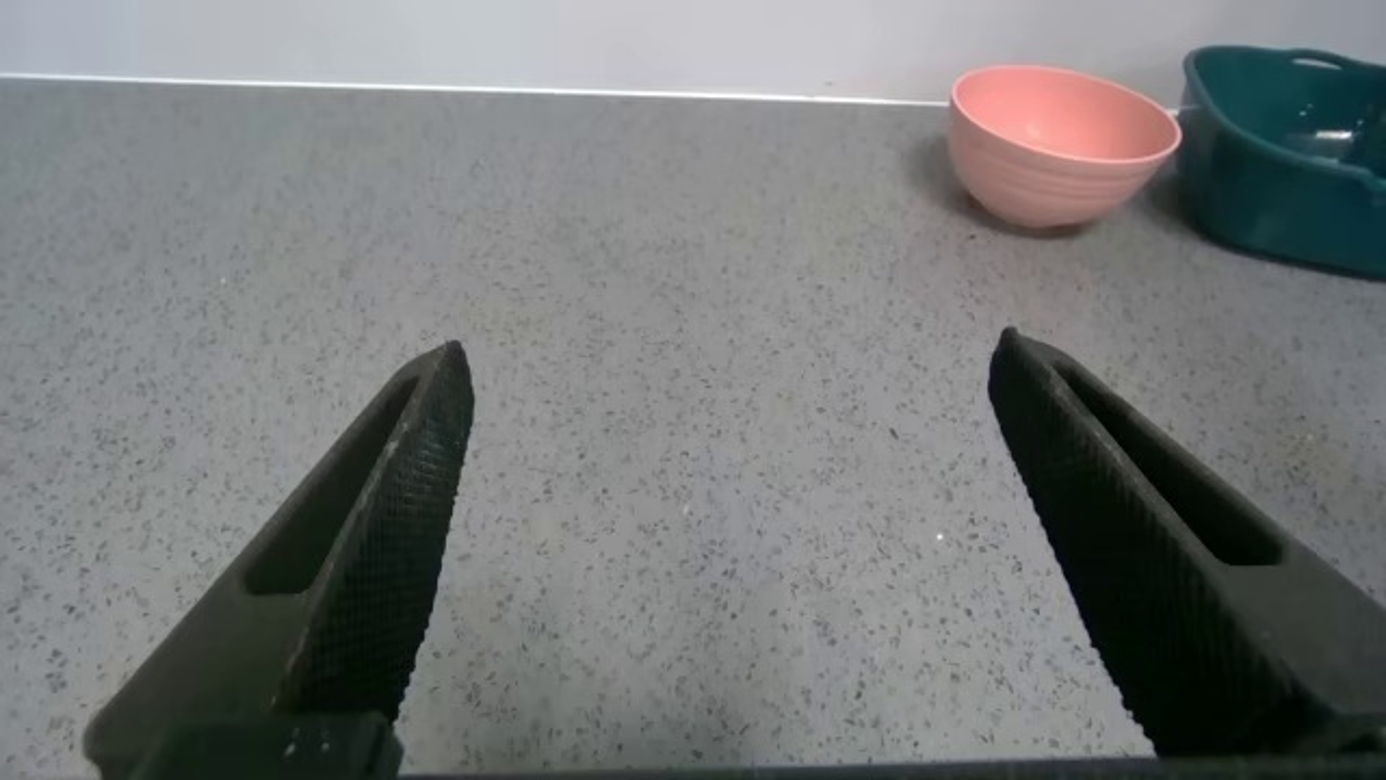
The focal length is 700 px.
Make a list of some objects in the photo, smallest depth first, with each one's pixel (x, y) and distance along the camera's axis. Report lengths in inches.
1. teal plastic basket: [1280, 154], 16.3 in
2. pink bowl: [990, 109], 20.0 in

